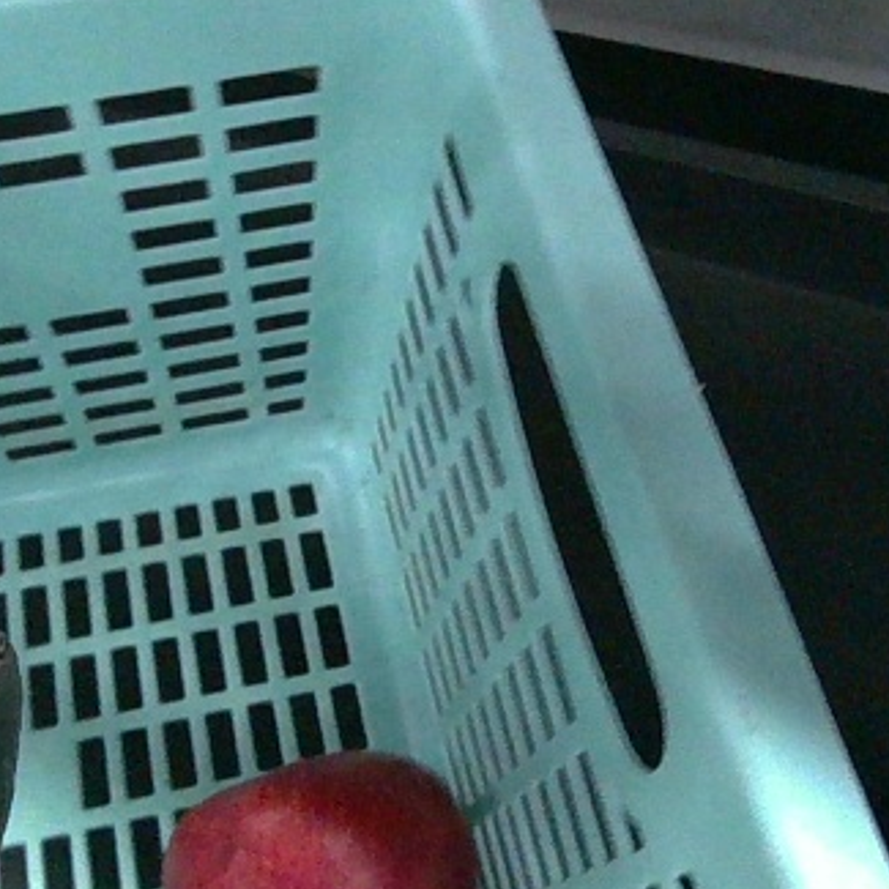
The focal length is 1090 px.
Which image half, right or left, should the arm drop a lid in so it shares a side with the part of the basket @ (162, 307)?
=> Left.
If the basket @ (162, 307) were pushed sideways toward the image's middle, would it go left or right?
=> Right.
